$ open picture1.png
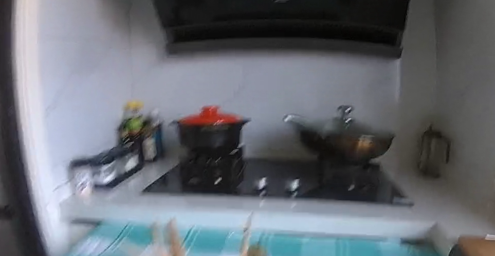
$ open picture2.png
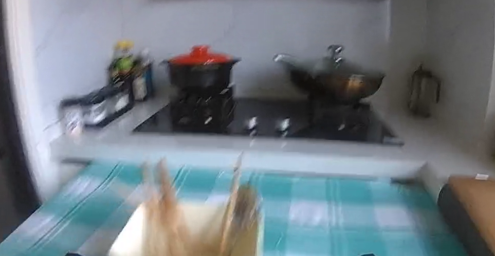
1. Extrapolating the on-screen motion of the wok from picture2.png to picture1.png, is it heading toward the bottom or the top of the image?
the bottom
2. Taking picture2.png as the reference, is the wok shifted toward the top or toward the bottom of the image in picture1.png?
toward the bottom
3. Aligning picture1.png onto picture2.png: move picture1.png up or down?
up
